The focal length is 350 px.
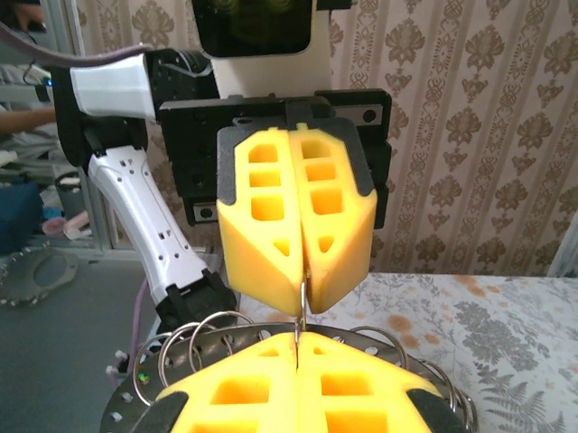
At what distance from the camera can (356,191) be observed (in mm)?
112

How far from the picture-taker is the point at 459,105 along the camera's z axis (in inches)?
25.49

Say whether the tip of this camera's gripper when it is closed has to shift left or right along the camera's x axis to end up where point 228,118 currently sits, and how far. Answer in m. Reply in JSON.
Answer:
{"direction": "left", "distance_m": 0.027}

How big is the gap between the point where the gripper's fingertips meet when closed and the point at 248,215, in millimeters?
40

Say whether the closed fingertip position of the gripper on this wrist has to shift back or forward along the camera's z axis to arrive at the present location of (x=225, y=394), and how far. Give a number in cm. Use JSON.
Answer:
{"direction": "back", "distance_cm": 2.4}

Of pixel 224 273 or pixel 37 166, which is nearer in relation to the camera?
pixel 224 273

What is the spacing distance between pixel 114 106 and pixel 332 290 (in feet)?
1.119

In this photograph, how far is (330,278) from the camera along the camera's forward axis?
0.097m

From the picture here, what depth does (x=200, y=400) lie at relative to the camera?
62mm

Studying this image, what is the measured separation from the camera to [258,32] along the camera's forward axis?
0.130 meters

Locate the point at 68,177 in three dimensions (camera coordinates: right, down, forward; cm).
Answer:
(-50.4, -8.8, 78.8)

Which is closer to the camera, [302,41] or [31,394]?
[302,41]

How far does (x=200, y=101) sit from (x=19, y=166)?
1.229m

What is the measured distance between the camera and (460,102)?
64.5cm

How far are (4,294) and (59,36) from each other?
43.3 centimetres

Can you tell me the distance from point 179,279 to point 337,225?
0.345 meters

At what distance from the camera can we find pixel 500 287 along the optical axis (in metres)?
0.697

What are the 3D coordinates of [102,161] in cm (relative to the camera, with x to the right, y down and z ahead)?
(-22.3, -6.4, 41.2)

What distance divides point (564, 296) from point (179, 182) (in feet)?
2.631

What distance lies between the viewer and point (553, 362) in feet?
1.748

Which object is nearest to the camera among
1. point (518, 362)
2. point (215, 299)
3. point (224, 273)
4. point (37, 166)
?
point (215, 299)

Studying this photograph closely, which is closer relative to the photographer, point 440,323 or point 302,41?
point 302,41

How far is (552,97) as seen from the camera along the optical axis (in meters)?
0.645

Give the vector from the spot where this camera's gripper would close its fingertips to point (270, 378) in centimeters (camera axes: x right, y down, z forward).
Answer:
(-0.5, -0.4, -2.4)

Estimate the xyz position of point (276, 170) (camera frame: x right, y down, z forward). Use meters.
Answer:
(-0.005, -0.015, 0.117)

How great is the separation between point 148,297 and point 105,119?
0.326 meters

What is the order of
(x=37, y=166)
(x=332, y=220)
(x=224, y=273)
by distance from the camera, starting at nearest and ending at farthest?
(x=332, y=220) → (x=224, y=273) → (x=37, y=166)
